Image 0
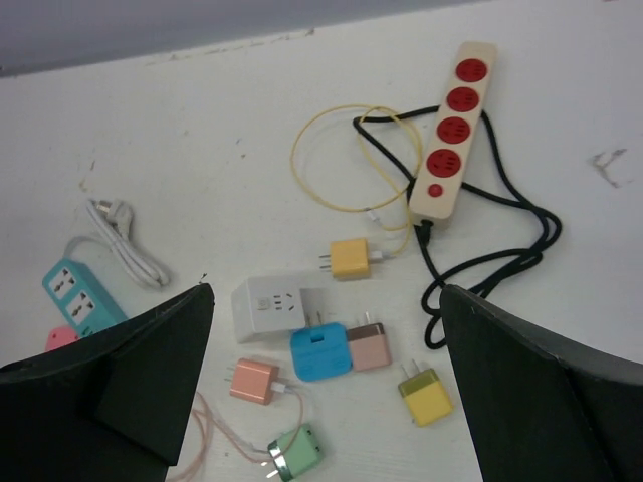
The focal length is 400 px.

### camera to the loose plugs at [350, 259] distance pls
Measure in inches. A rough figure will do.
17 inches.

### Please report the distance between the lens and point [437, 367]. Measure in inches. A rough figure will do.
16 inches.

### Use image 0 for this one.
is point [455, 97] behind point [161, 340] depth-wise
Yes.

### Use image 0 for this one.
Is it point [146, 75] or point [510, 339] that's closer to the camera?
Point [510, 339].

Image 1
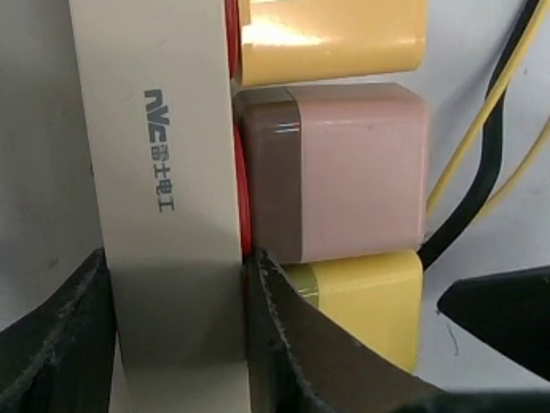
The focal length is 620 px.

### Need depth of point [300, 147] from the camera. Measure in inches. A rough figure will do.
6 inches.

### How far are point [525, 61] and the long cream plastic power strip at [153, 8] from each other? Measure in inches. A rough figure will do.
9 inches.

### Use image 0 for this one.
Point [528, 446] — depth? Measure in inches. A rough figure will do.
3 inches.

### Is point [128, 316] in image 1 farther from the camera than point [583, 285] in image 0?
No.

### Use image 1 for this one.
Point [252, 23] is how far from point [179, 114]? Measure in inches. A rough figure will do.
1 inch.

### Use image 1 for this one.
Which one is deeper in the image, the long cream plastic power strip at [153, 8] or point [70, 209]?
Point [70, 209].

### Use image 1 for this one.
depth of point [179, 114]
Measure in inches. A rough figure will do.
5 inches.

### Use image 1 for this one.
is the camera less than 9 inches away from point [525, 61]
No.

